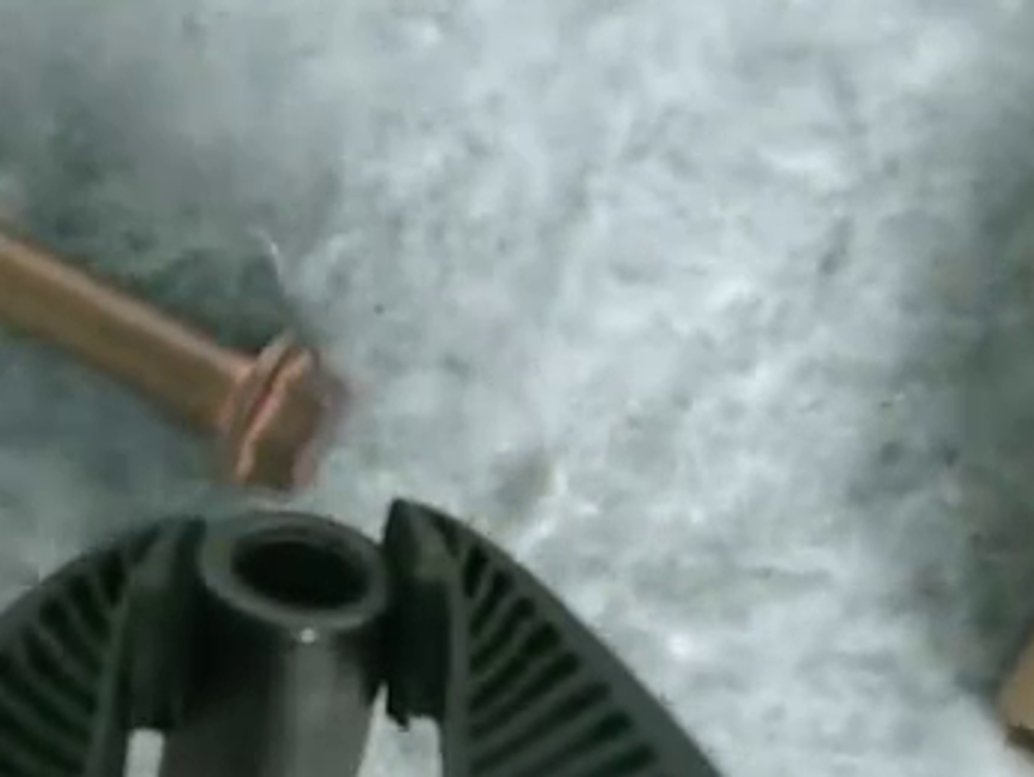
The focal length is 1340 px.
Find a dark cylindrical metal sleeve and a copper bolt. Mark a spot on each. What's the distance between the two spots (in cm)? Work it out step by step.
Dark cylindrical metal sleeve: pixel (261, 760), depth ≈ 11.4 cm
Copper bolt: pixel (270, 404), depth ≈ 14.5 cm
Difference across the image ≈ 2.8 cm
Depth difference = 14.5 - 11.4 = 3.1 cm
Straight-line distance = √(difference across the image² + depth difference²) = √(2.8² + 3.1²) = 4.2 cm
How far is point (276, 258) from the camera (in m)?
0.16
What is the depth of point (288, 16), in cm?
15.9
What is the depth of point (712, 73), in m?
0.15
